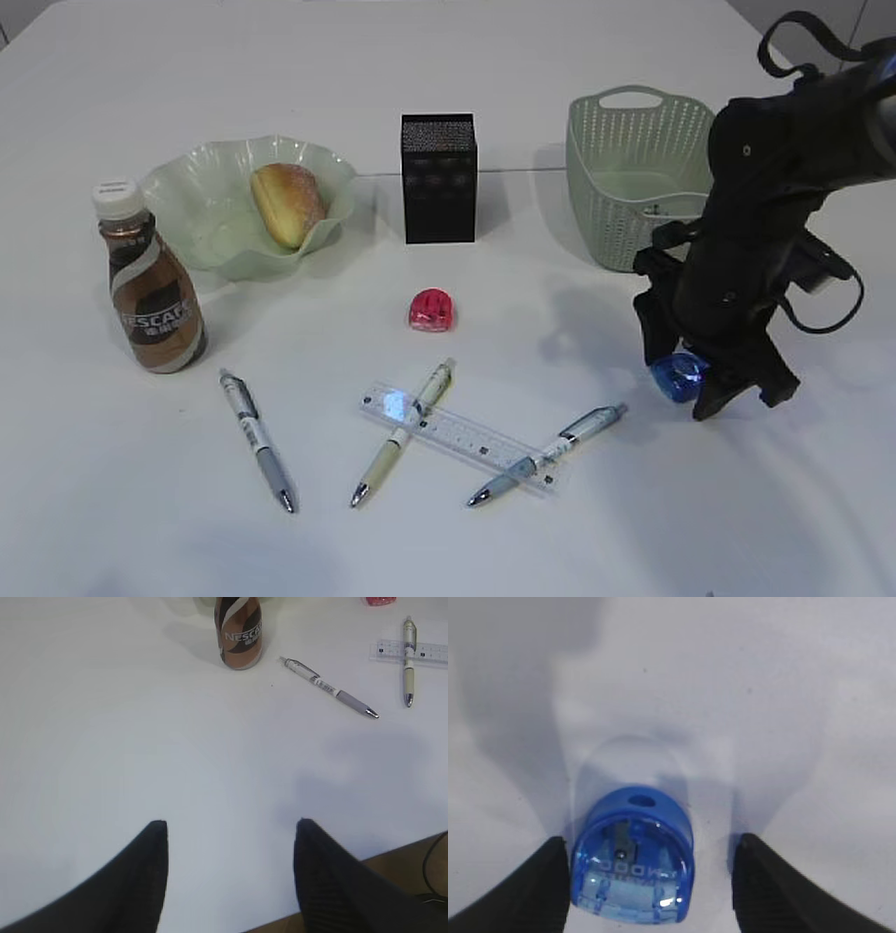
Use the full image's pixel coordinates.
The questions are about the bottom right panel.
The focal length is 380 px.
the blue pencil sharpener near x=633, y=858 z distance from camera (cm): 10.5
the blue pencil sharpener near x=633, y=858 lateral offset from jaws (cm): 0.4 left
